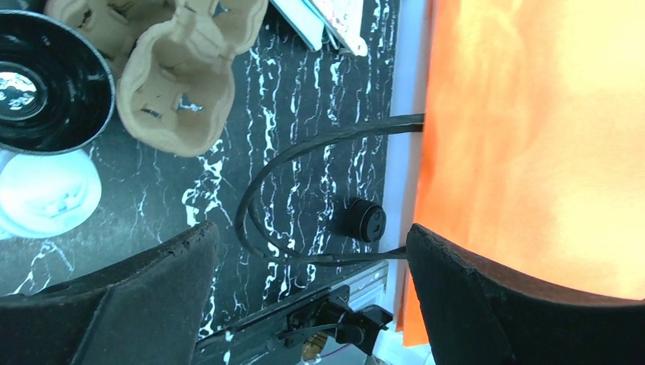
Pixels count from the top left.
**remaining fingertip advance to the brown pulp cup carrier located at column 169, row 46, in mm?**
Still 193 millimetres.

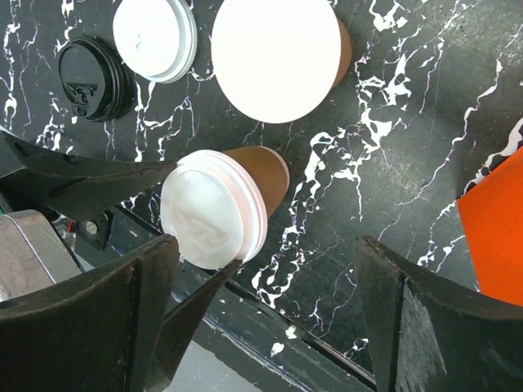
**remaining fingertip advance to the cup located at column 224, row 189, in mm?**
Still 75 millimetres.

